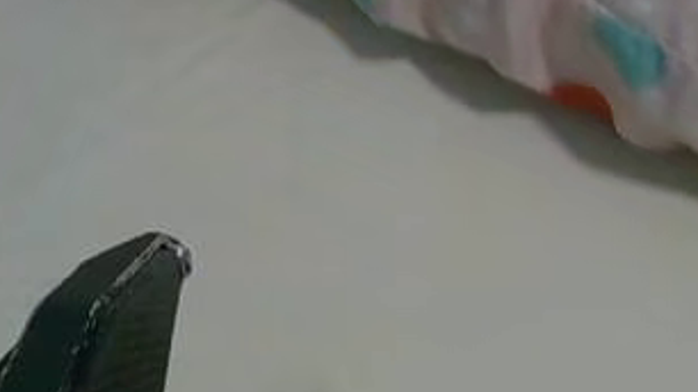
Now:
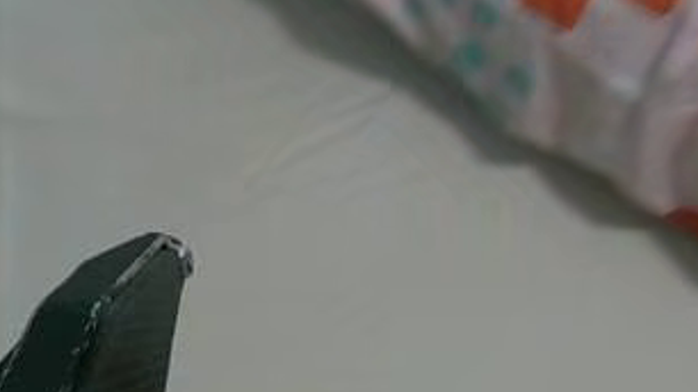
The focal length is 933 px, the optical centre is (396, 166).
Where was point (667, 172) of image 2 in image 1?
[538, 46]
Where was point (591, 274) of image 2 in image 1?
[478, 163]
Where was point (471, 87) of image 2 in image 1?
out of view
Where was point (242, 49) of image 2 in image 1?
out of view
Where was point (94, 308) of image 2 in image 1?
on the gripper
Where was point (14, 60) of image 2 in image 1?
out of view
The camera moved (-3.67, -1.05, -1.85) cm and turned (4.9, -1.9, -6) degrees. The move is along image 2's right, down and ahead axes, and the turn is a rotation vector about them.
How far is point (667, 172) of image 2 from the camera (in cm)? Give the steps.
Same point in image 1: (538, 46)
Lens distortion: small
Corrected for the turn = (538, 46) rotated by (-4.9, 1.9, 6) degrees = (576, 143)
Shift in x = 576 − 667 = -91 px
Pixels from centre = 576 − 396 = 180 px
Depth = (focal length × move right − pixels from centre × move ahead) ÷ shift = (933 × (-3.67) − 180 × (-1.85)) ÷ (-91) = (-3424.11 − (-333)) ÷ (-91) = -3091.11 ÷ (-91) = 34.0 cm
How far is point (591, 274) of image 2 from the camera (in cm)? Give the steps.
Same point in image 1: (478, 163)
Lens distortion: small
Corrected for the turn = (478, 163) rotated by (-4.9, 1.9, 6) degrees = (505, 253)
Shift in x = 505 − 591 = -86 px
Pixels from centre = 505 − 396 = 109 px
Depth = (focal length × move right − pixels from centre × move ahead) ÷ shift = (933 × (-3.67) − 109 × (-1.85)) ÷ (-86) = (-3424.11 − (-201.65)) ÷ (-86) = -3222.46 ÷ (-86) = 37.5 cm
